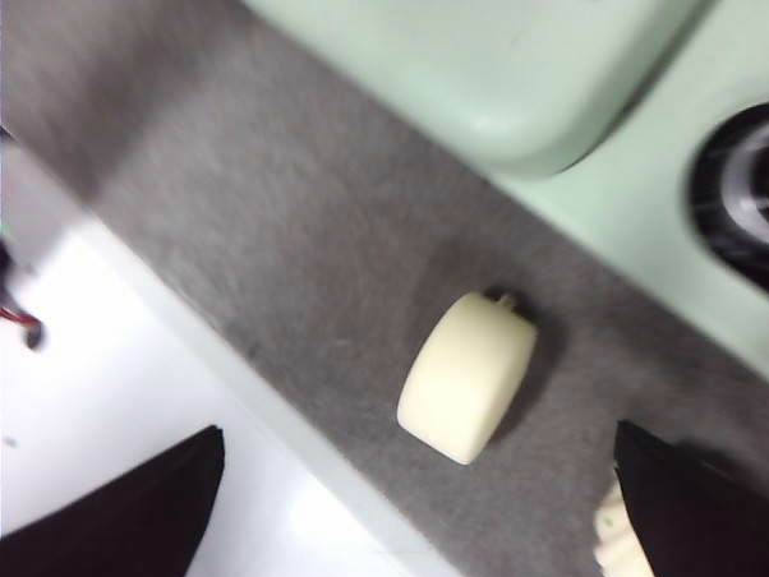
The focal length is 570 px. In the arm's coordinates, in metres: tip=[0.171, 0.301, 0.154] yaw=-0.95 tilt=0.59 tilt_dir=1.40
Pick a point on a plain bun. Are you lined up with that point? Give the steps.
Plain bun: at (466, 377)
Where the gripper would land: (550, 388)
Gap right in the picture ≈ -0.023 m
Gap up in the picture ≈ 0.007 m
Picture right, in the arm's axes = (cos(yaw), sin(yaw)) = (cos(-0.95), sin(-0.95)) = (0.582, -0.813)
Picture up, in the arm's axes = (-sin(yaw), cos(yaw)) = (0.813, 0.582)
Move = gap right × picture right + gap up × picture up = -0.023 × (0.582, -0.813) + 0.007 × (0.813, 0.582) = (-0.008, 0.023) m
New position = tip + move = (0.171, 0.301) + (-0.008, 0.023) = (0.163, 0.324) m
Length of the move = √((-0.008)² + 0.023²) = 0.024 m
Lined up (within 0.02 m)? 0.024 ≥ 0.02, so no
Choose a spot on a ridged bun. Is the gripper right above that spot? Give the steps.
Ridged bun: at (626, 553)
Where the gripper would land: (550, 388)
Gap right in the picture ≈ 0.029 m
Gap up in the picture ≈ -0.057 m
Picture right, in the arm's axes = (cos(yaw), sin(yaw)) = (cos(-0.95), sin(-0.95)) = (0.582, -0.813)
Picture up, in the arm's axes = (-sin(yaw), cos(yaw)) = (0.813, 0.582)
Move = gap right × picture right + gap up × picture up = 0.029 × (0.582, -0.813) + (-0.057) × (0.813, 0.582) = (-0.029, -0.057) m
New position = tip + move = (0.171, 0.301) + (-0.029, -0.057) = (0.142, 0.244) m
Length of the move = √((-0.029)² + (-0.057)²) = 0.064 m
Lined up (within 0.02 m)? 0.064 ≥ 0.02, so no
